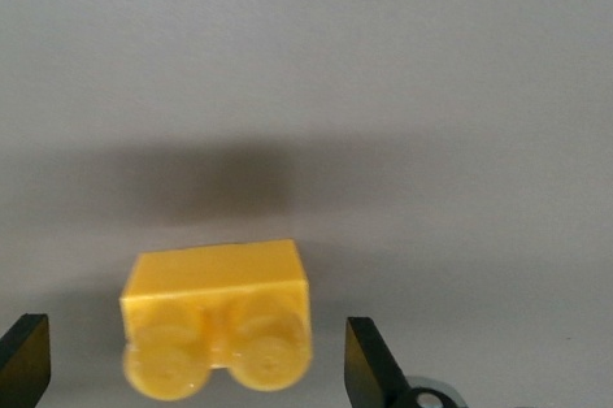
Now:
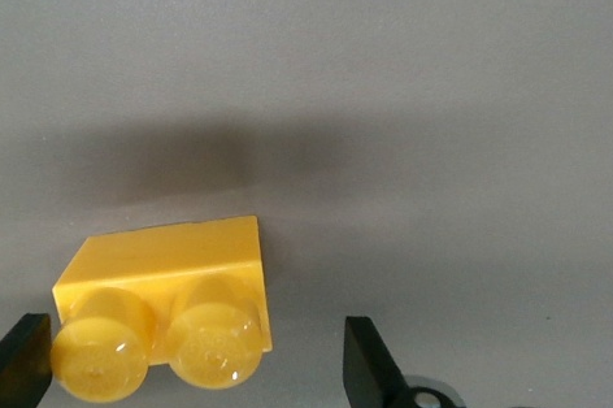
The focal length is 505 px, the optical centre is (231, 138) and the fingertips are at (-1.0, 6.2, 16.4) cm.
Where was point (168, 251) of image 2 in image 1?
[224, 267]
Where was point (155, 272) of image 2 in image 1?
[210, 287]
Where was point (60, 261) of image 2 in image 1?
[121, 275]
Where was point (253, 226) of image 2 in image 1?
[297, 247]
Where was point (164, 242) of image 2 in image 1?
[216, 259]
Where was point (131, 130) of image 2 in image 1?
[172, 151]
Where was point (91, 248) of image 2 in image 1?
[148, 264]
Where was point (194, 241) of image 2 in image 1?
[242, 259]
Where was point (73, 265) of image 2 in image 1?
[134, 279]
